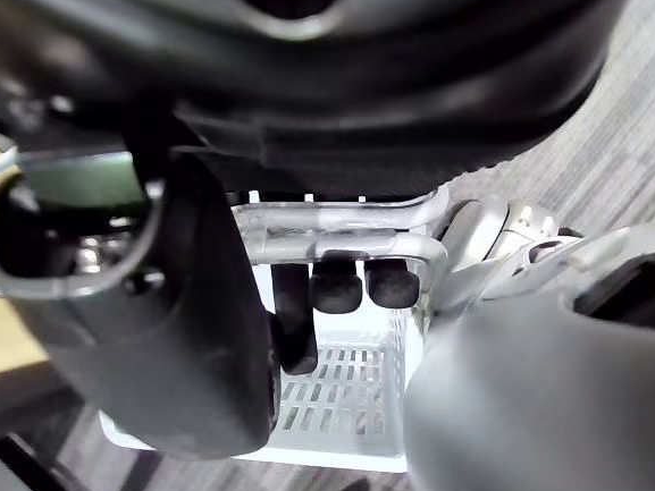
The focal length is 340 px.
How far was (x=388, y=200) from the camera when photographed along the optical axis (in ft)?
0.295

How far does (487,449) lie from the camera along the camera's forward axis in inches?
3.08

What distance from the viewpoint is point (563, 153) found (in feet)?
1.852

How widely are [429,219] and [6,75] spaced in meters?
0.086

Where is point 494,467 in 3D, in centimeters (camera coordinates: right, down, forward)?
(3.7, 4.9, 7.4)

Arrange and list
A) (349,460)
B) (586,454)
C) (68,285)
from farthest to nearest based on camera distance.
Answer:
(349,460), (586,454), (68,285)

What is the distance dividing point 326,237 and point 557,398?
6.4cm

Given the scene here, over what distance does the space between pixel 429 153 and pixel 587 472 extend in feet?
0.210

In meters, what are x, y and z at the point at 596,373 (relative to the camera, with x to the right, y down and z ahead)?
(0.056, 0.027, 0.069)

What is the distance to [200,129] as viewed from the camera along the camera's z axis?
0.177ft

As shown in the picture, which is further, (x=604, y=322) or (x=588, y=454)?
(x=604, y=322)

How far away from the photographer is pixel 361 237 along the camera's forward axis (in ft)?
0.297

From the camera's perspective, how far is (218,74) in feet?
0.162

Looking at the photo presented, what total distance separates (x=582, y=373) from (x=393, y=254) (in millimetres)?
49

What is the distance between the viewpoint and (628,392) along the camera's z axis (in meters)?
0.061

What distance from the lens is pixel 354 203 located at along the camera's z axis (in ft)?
0.290

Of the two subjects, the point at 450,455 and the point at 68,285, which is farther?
the point at 450,455

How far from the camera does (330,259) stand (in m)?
0.093

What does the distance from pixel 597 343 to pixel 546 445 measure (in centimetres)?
2.5

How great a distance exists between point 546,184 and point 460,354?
0.589 meters

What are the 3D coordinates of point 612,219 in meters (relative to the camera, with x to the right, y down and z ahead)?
(0.480, -0.044, 0.553)

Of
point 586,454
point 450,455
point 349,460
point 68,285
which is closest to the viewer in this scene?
point 68,285

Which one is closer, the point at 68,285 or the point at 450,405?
the point at 68,285
